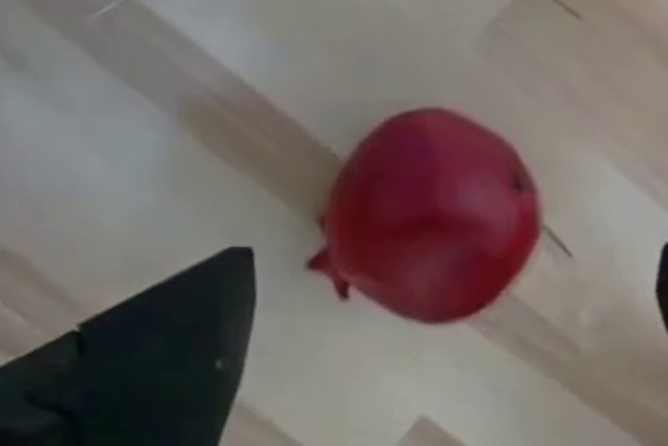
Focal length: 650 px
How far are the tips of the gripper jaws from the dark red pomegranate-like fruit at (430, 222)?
That's about 0.9 in.
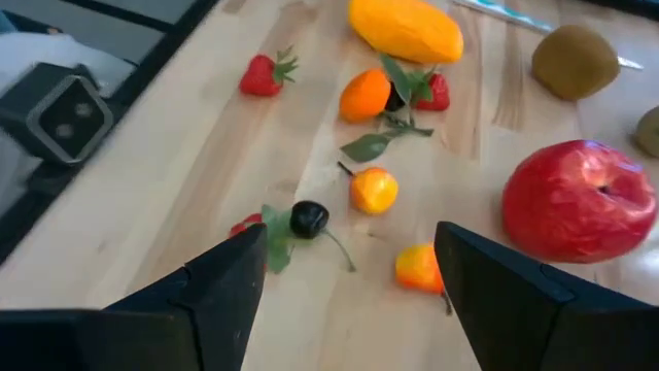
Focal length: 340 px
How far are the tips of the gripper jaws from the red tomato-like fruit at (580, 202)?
That's about 6.0 in.
